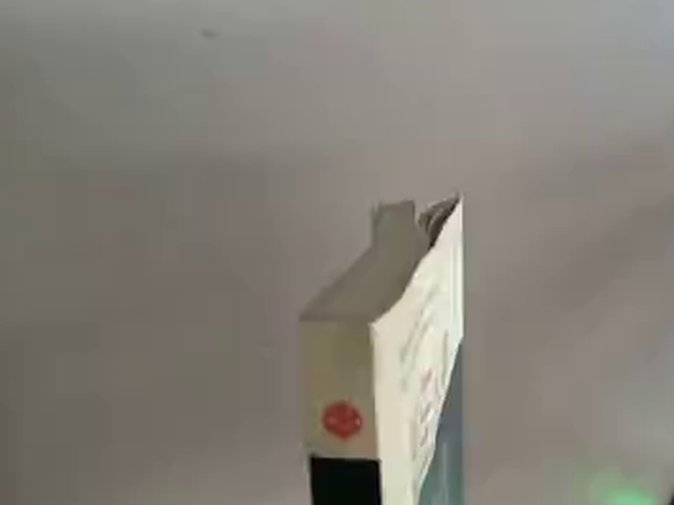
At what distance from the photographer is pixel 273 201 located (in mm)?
466

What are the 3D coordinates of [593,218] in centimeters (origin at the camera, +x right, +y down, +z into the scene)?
(25.3, -3.4, 71.0)

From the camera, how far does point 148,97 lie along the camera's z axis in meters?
0.404

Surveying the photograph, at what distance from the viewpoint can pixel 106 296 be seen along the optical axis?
410 millimetres

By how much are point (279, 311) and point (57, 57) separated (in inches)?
7.67

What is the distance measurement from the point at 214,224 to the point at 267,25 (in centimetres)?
11.7

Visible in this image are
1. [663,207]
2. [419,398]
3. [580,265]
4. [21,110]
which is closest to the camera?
[419,398]

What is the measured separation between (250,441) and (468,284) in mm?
225

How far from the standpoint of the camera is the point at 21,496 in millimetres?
399

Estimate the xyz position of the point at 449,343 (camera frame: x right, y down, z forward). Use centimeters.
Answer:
(2.4, 2.0, 15.6)

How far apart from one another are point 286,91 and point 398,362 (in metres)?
0.375

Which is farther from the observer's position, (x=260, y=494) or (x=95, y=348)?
(x=260, y=494)

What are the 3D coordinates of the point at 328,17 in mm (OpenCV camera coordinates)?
(-4, -141, 466)

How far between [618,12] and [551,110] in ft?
0.408

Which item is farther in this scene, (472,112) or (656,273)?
(656,273)

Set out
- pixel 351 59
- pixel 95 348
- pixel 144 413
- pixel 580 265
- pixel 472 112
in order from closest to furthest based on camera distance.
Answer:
pixel 95 348
pixel 144 413
pixel 351 59
pixel 472 112
pixel 580 265

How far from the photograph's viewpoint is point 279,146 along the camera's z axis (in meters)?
0.462

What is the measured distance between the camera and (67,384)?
1.326 feet

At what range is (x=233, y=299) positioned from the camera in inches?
18.16

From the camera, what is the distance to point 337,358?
8.9cm

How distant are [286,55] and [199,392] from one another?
20.9 centimetres

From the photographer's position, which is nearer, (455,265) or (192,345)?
(455,265)

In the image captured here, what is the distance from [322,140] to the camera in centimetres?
48.0
